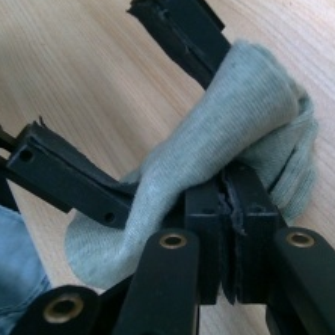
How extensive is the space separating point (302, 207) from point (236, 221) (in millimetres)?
56

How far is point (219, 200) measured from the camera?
0.224ft

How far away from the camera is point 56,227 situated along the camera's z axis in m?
0.147

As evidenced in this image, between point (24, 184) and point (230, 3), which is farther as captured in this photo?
point (230, 3)

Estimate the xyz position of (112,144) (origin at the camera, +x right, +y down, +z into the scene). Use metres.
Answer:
(-0.025, -0.011, 0.152)

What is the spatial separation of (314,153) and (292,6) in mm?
73

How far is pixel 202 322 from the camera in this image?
11.0 cm

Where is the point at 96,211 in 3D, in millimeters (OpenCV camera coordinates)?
(-19, 12, 88)

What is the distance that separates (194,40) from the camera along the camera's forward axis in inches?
3.19

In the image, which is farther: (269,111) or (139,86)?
(139,86)

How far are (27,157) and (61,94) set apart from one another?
10.7 cm

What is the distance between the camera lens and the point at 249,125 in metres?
0.069

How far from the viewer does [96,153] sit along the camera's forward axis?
153mm

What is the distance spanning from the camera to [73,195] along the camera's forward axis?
8.4cm

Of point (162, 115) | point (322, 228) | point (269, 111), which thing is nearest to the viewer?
point (269, 111)

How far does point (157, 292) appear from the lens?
0.154 feet

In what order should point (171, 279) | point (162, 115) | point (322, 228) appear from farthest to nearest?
point (162, 115) → point (322, 228) → point (171, 279)

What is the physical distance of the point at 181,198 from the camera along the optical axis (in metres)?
0.074

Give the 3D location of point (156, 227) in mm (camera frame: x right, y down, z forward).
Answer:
(-2, 14, 75)

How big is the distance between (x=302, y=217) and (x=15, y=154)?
0.293 feet

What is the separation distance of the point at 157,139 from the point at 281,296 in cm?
9.6

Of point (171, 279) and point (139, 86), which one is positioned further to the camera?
point (139, 86)

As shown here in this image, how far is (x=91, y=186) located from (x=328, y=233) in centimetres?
7.7
